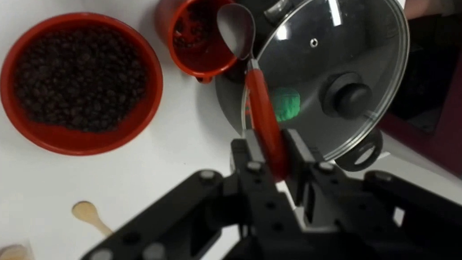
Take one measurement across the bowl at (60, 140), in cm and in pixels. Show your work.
Physical size: about 15.3 cm
Edge pixels: (81, 12), (81, 155)
Size in the image = 155 - 12 = 143 px
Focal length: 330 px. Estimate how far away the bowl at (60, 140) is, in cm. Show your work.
Distance = focal length * physical size / size in the image = 330 * 15.3 / 143 = 35.3 cm
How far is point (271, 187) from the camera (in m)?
0.110
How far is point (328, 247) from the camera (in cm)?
9.1
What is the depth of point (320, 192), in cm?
10.9
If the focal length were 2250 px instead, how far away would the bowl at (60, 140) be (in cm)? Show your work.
Distance = focal length * physical size / size in the image = 2250 * 15.3 / 143 = 240.7 cm
